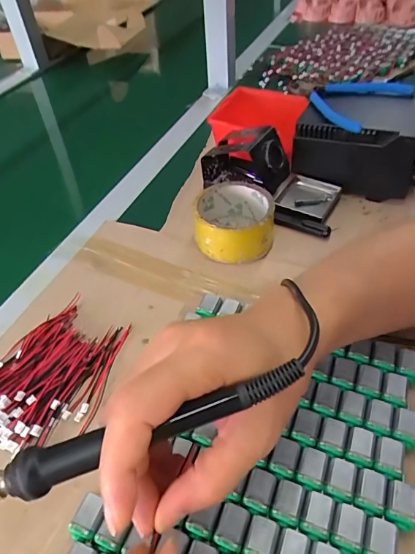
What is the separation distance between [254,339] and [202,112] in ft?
2.191

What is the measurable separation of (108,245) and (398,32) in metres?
0.733

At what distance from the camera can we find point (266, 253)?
44.7 cm

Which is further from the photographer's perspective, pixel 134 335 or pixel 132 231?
pixel 132 231

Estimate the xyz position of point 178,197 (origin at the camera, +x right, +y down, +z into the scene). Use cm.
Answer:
(-3.6, -9.8, 50.4)

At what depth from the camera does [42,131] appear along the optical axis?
1008mm

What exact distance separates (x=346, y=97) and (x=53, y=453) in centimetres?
51.9

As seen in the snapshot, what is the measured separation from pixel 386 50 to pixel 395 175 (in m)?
0.425

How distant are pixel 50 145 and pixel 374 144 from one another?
843 mm

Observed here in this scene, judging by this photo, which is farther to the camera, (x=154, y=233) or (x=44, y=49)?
(x=44, y=49)

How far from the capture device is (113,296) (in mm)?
414

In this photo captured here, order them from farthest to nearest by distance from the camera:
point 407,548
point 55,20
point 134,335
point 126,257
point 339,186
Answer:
point 55,20, point 339,186, point 126,257, point 134,335, point 407,548

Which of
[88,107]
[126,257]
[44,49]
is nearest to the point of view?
[126,257]

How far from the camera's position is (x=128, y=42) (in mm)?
1189

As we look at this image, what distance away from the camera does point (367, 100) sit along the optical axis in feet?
1.695

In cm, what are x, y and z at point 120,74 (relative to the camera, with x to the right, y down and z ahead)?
(-23.3, -54.6, 109.9)

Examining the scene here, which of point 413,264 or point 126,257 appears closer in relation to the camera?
point 413,264

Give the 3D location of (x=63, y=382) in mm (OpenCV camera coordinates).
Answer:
(-119, 88, 338)

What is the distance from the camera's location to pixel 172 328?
217 millimetres

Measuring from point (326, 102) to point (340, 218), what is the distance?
0.156 metres

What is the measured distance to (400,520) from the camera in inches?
10.09

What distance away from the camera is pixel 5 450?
1.019 ft

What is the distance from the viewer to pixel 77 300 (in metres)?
0.409
